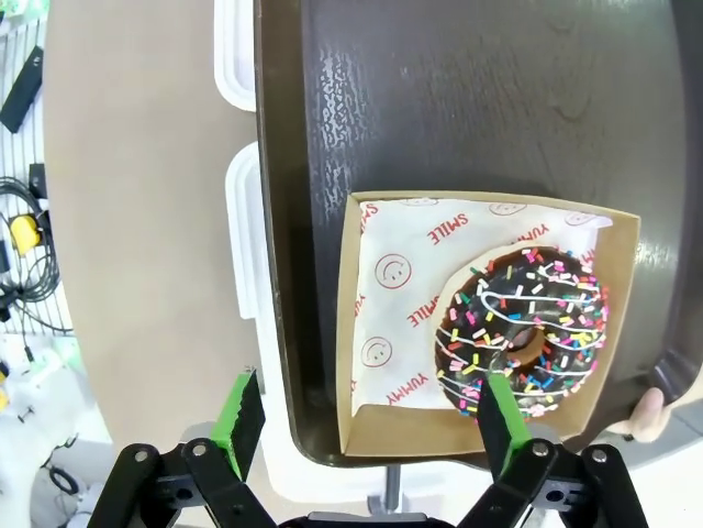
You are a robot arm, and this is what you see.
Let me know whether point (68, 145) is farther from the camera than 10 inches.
yes

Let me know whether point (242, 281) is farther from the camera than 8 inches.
yes

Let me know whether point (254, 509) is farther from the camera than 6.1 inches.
no

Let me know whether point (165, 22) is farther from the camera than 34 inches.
no

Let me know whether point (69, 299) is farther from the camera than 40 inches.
no

